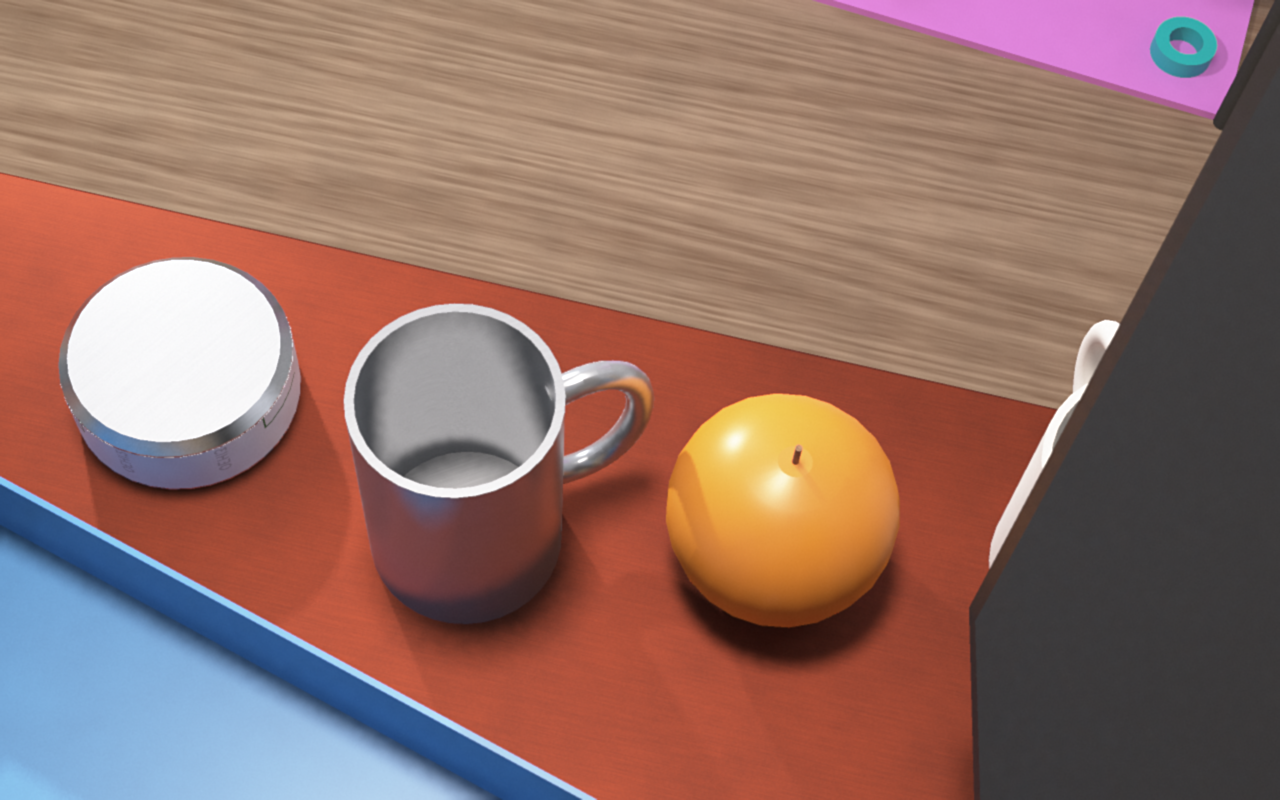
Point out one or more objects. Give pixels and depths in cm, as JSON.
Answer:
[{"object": "can", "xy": [180, 372], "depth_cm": 68.4}]

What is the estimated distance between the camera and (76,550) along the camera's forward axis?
0.662 m

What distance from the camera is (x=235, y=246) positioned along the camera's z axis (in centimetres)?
75.2

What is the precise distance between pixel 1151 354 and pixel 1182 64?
1410 millimetres

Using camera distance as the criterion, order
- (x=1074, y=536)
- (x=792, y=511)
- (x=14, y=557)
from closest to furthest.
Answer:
(x=1074, y=536) → (x=792, y=511) → (x=14, y=557)

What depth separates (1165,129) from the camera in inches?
67.87

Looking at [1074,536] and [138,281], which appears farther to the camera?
[138,281]

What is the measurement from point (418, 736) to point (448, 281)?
0.648 ft

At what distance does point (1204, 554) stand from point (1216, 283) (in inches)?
2.07

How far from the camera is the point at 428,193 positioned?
1.651m

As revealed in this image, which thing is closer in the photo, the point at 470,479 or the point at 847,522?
the point at 847,522

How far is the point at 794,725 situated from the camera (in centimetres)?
66.8

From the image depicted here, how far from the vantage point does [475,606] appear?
2.188 feet

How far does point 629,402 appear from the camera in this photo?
0.654m

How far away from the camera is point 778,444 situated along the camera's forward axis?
2.086ft

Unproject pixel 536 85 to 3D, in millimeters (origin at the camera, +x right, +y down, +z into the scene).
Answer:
(-95, -287, 1713)

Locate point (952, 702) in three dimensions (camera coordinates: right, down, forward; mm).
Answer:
(112, 109, 675)

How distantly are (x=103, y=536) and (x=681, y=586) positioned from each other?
0.206 metres
